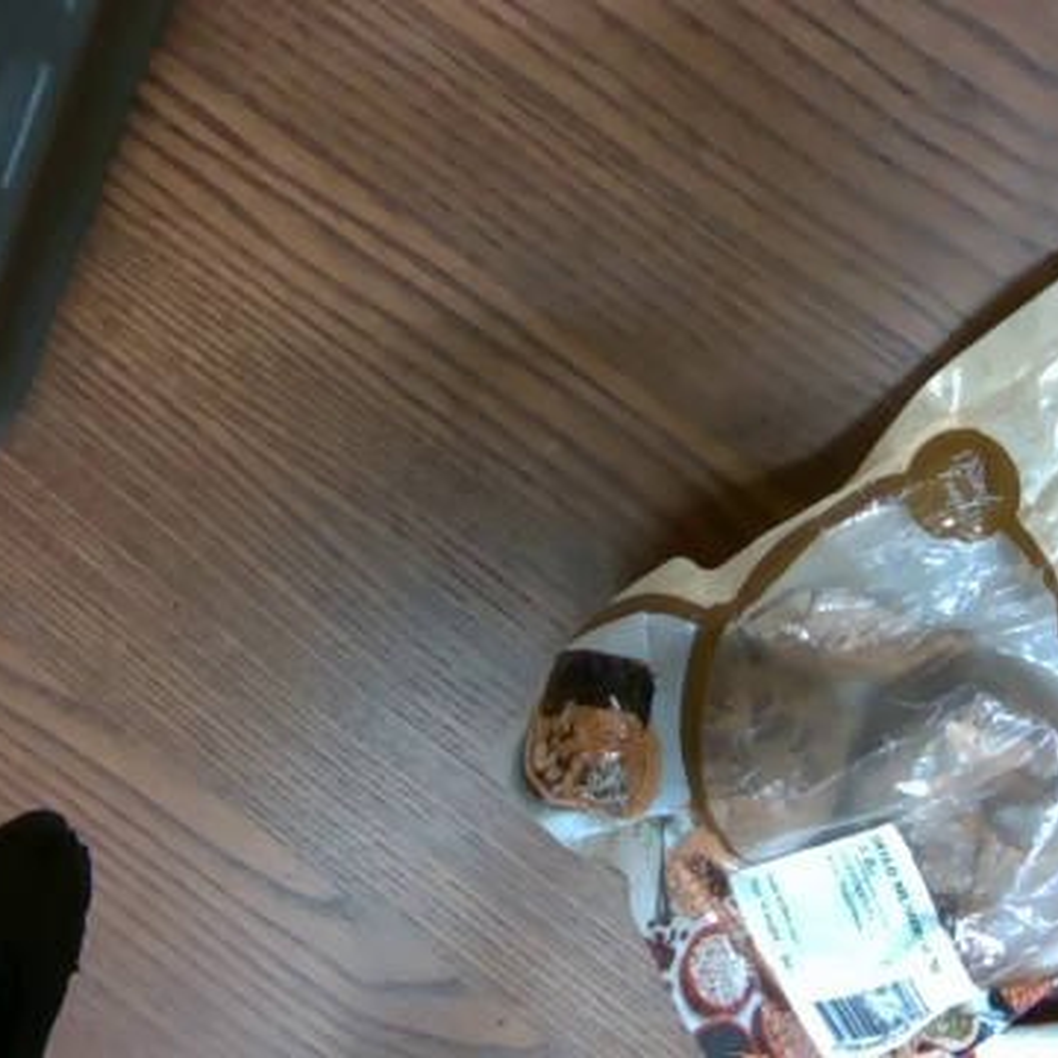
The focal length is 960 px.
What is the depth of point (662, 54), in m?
0.204
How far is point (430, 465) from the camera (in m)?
0.233
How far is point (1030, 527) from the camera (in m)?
0.189
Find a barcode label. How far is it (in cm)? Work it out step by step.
Pixel: (850, 938)
Edges: (779, 979), (929, 904)
Size in pixels = √((929 − 779)² + (979 − 904)²) = 168 px
True size ≈ 3.7 cm
Depth = focal length × true size ÷ size in pixels = 960 × 3.7 ÷ 168 = 21.1 cm
